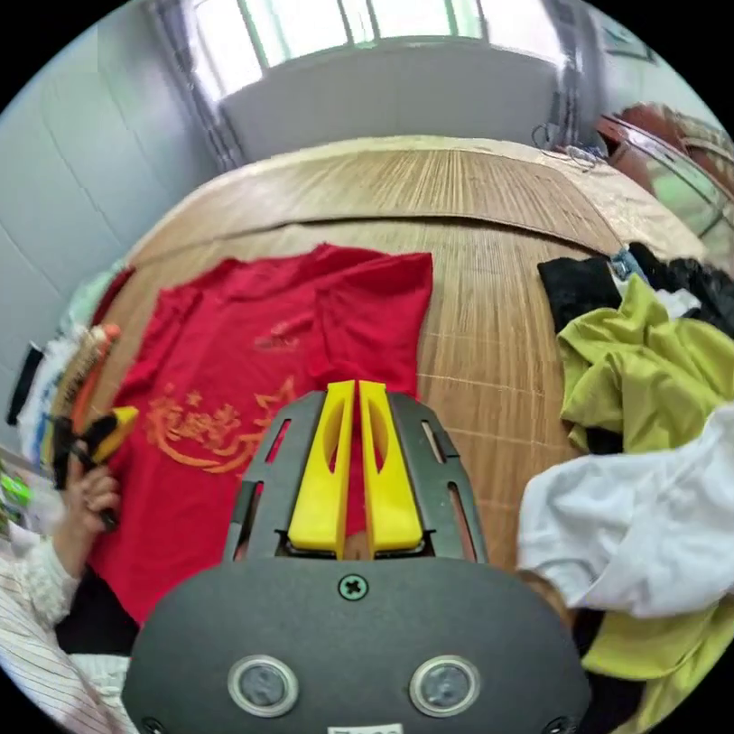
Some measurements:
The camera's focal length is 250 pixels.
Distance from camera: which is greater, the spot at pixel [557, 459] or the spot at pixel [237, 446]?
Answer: the spot at pixel [237, 446]
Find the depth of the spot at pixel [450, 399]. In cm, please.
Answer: 25.9 cm
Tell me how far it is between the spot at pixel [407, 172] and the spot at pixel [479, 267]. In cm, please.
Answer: 49.6 cm
